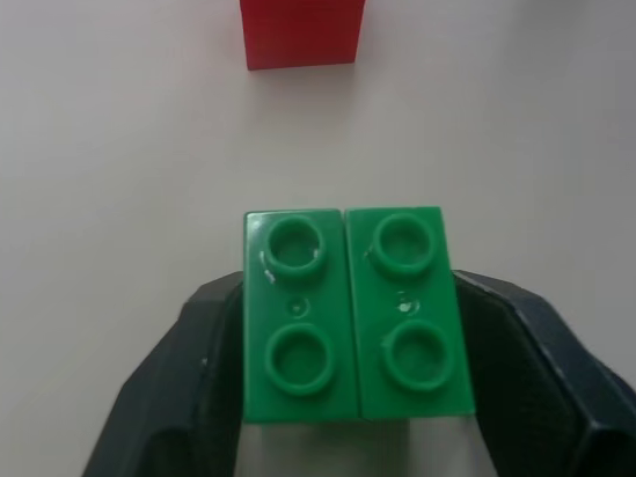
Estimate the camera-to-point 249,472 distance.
about 86 mm
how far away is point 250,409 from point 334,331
about 18 mm
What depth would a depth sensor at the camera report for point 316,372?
about 71 mm
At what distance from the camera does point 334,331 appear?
about 75 mm
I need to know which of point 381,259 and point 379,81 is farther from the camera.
point 379,81
